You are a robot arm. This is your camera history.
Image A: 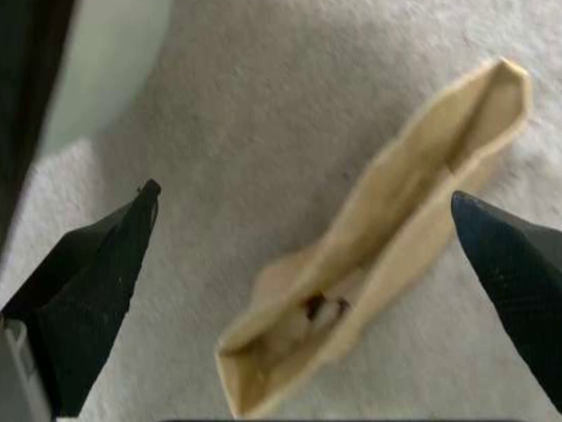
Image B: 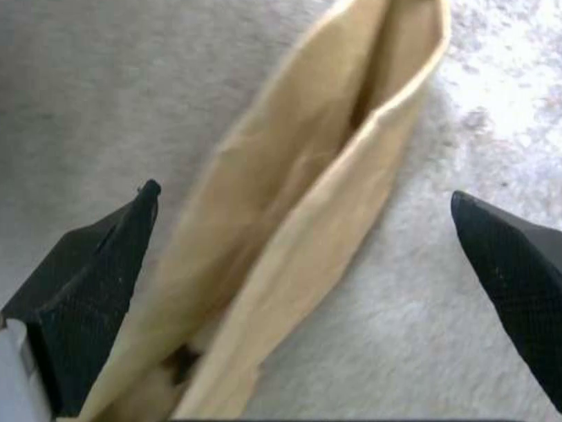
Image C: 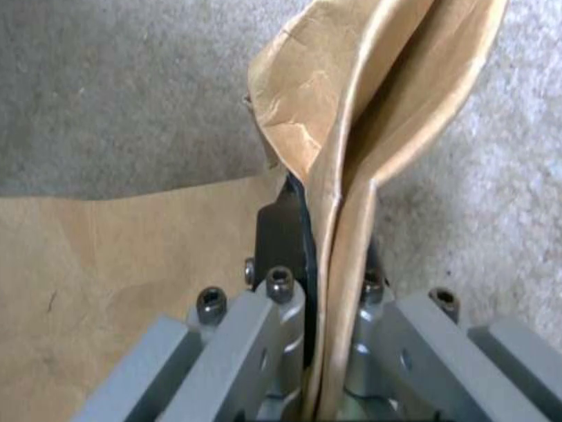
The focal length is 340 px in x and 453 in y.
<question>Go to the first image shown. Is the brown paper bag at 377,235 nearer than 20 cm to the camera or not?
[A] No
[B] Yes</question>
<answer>A</answer>
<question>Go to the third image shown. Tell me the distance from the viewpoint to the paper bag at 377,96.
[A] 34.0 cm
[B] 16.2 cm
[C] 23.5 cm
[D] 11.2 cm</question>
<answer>D</answer>
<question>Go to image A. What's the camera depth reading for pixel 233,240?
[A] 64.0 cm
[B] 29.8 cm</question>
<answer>B</answer>
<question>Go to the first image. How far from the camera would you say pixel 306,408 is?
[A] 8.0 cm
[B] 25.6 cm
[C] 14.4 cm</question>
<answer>B</answer>
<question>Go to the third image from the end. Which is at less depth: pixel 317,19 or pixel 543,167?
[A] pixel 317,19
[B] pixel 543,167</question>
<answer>B</answer>
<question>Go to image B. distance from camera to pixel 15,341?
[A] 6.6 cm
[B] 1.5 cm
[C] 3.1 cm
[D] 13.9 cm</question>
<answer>A</answer>
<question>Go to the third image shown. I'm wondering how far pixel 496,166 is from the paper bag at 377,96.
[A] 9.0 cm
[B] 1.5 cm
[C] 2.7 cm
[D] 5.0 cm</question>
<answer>A</answer>
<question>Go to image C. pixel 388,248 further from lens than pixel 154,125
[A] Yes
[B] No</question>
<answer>B</answer>
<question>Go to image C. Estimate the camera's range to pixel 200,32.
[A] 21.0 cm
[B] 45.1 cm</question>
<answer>A</answer>
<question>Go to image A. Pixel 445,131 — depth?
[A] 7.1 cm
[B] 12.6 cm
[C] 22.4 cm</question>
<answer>C</answer>
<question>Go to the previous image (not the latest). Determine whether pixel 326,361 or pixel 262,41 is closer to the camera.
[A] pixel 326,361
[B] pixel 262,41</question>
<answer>A</answer>
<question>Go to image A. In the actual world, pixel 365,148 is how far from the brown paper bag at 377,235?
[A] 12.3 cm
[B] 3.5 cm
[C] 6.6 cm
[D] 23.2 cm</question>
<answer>C</answer>
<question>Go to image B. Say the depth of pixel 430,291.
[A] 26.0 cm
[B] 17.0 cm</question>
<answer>B</answer>
